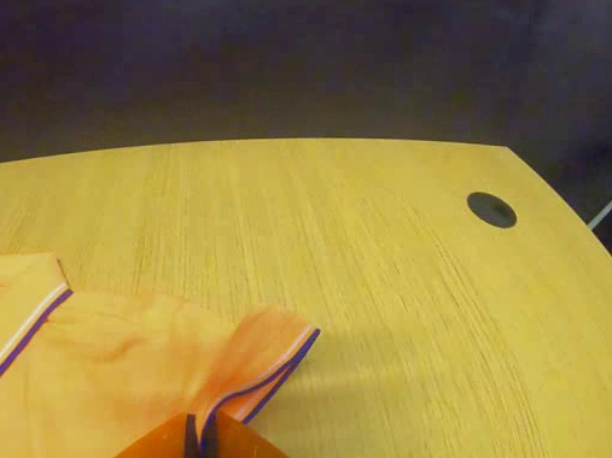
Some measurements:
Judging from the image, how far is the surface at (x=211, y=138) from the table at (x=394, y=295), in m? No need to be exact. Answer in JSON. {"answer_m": 0.28}
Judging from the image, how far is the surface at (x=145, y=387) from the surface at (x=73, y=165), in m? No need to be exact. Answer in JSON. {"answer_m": 0.30}
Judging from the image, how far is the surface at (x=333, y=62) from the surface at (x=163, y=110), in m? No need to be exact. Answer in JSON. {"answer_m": 0.19}
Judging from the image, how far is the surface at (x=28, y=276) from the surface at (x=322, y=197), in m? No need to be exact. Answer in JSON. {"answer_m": 0.25}
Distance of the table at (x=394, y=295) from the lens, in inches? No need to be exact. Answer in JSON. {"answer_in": 10}
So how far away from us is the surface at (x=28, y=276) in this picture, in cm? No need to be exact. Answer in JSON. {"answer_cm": 22}
